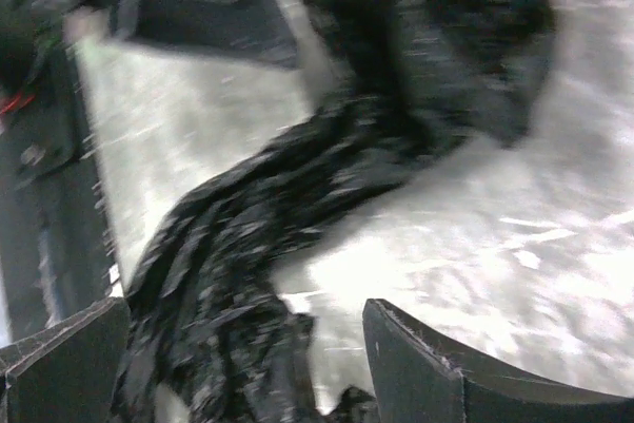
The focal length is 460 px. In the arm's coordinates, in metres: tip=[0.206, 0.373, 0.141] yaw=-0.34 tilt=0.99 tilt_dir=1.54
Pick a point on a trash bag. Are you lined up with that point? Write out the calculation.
Trash bag: at (321, 166)
Spot straight below the gripper: (345, 294)
Error right in the image ≈ -0.001 m
Error up in the image ≈ 0.066 m
Image right, in the arm's axes = (cos(yaw), sin(yaw)) = (cos(-0.34), sin(-0.34)) = (0.943, -0.333)
Image up, in the arm's axes = (-sin(yaw), cos(yaw)) = (0.333, 0.943)
Move = error right · image right + error up · image up = -0.001 · (0.943, -0.333) + 0.066 · (0.333, 0.943) = (0.021, 0.063) m
New position = tip + move = (0.206, 0.373) + (0.021, 0.063) = (0.227, 0.436) m
Distance to move = √(0.021² + 0.063²) = 0.066 m
Lined up (within 0.02 m)? 0.066 ≥ 0.02, so no
